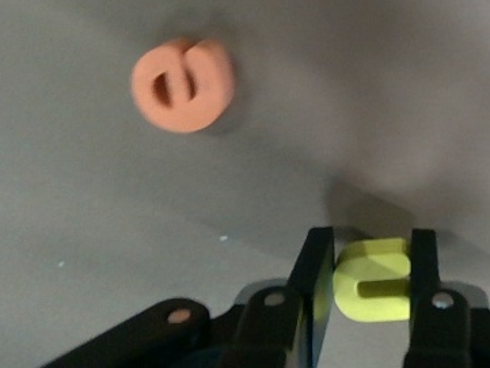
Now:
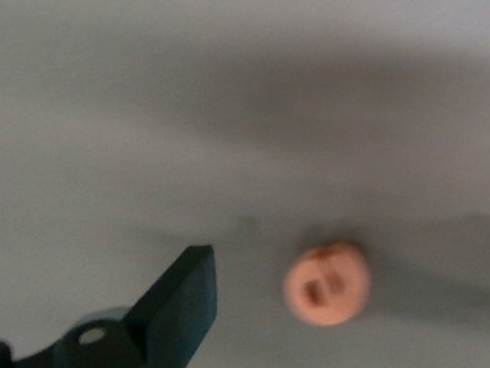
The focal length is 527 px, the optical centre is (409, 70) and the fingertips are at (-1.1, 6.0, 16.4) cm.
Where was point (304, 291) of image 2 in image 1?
[154, 85]
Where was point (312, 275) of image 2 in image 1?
[165, 68]
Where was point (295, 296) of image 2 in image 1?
[143, 89]
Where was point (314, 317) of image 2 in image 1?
[161, 119]
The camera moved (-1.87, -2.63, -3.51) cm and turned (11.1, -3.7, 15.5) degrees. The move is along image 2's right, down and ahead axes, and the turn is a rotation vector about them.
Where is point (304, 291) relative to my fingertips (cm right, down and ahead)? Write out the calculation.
Same point in image 1: (154, 85)
Lens distortion: small
Without the rotation = (154, 85) rotated by (-11.1, 3.7, -15.5) degrees = (213, 251)
Shift in x = 213 - 304 = -91 px
Pixels from centre = 213 - 409 = -196 px
Depth = (focal length * move right - pixels from centre * move ahead) / shift = (527 * (-1.87) - (-196) * (-3.51)) / (-91) = (-985.49 - 687.96) / (-91) = -1673.45 / (-91) = 18.4 cm
Right of the camera = (x - centre x) * depth / focal length = (304 - 409) * 18.4 / 527 = -3.7 cm
Down from the camera = (y - centre y) * depth / focal length = (291 - 70) * 18.4 / 527 = 7.7 cm
From the fingertips = (right, down, depth) - fingertips = (-3.7, 7.7, 18.4) - (-1.1, 6.0, 16.4) = (-2.6, 1.7, 2.0) cm
Between the fingers? no
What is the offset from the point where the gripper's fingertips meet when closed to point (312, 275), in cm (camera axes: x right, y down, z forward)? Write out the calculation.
Same point in image 1: (165, 68)
Lens distortion: small
Without the rotation = (165, 68) rotated by (-11.1, 3.7, -15.5) degrees = (220, 230)
Shift in x = 220 - 312 = -92 px
Pixels from centre = 220 - 409 = -189 px
Depth = (focal length * move right - pixels from centre * move ahead) / shift = (527 * (-1.87) - (-189) * (-3.51)) / (-92) = (-985.49 - 663.39) / (-92) = -1648.88 / (-92) = 17.9 cm
Right of the camera = (x - centre x) * depth / focal length = (312 - 409) * 17.9 / 527 = -3.3 cm
Down from the camera = (y - centre y) * depth / focal length = (275 - 70) * 17.9 / 527 = 7.0 cm
From the fingertips = (right, down, depth) - fingertips = (-3.3, 7.0, 17.9) - (-1.1, 6.0, 16.4) = (-2.2, 1.0, 1.5) cm
Between the fingers? maybe
